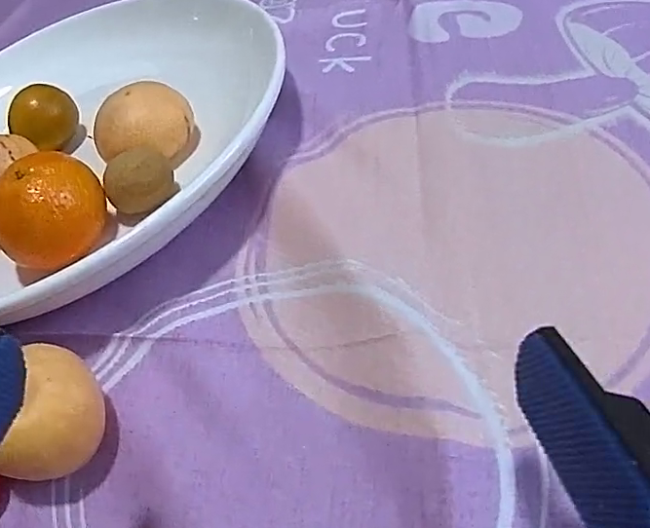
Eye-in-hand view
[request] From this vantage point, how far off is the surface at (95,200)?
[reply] About 0.217 meters.
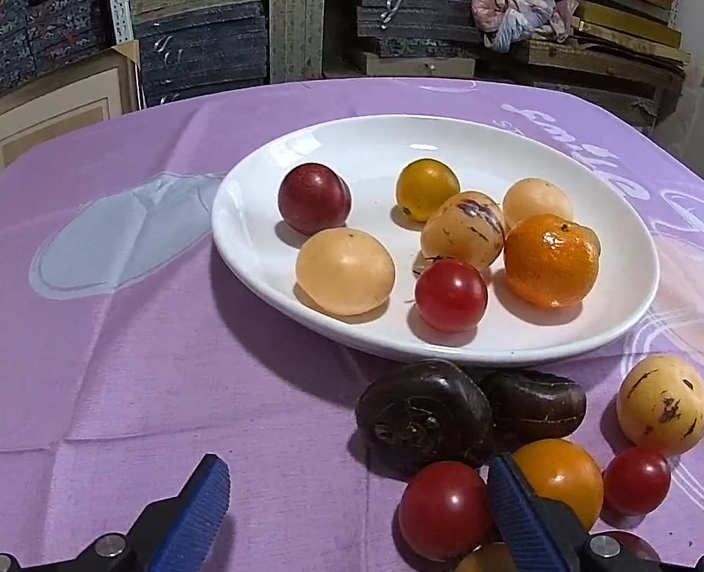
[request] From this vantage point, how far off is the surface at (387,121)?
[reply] About 0.326 meters.
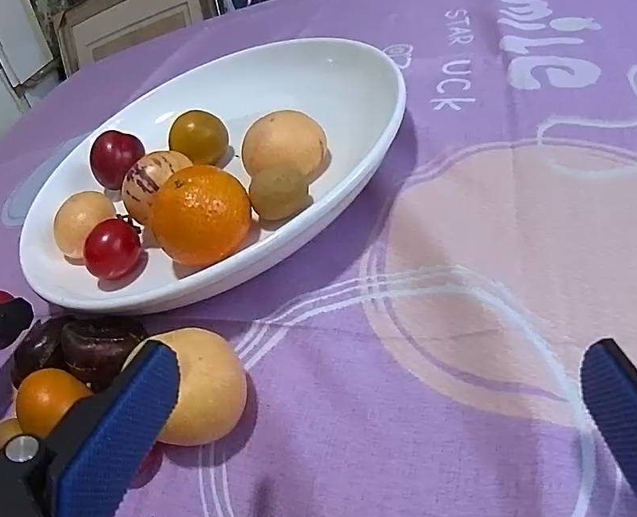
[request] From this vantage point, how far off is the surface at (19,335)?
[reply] About 0.266 meters.
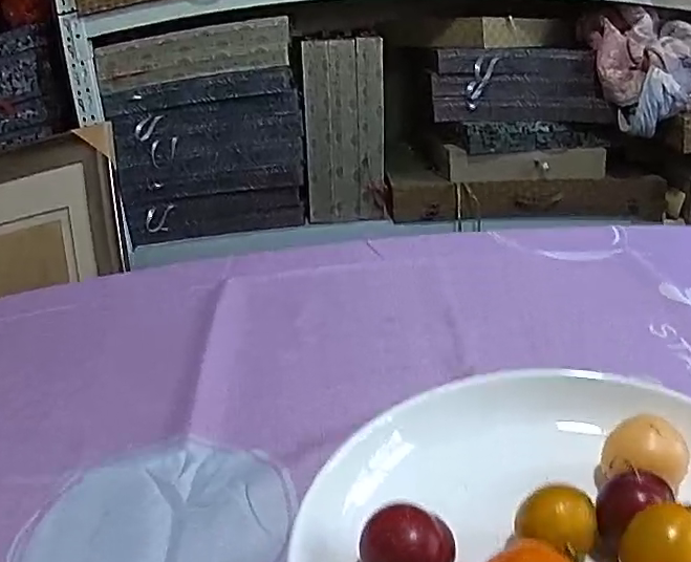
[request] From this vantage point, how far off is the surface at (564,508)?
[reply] About 0.248 meters.
